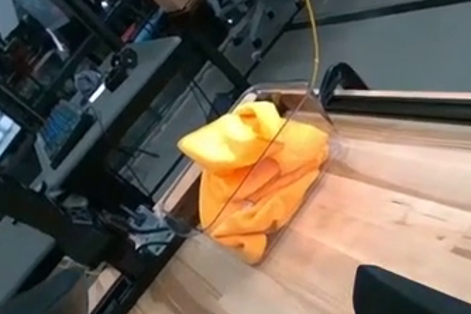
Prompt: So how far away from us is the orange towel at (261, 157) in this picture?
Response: 56.1 cm

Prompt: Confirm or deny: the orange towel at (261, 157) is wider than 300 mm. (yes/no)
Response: no

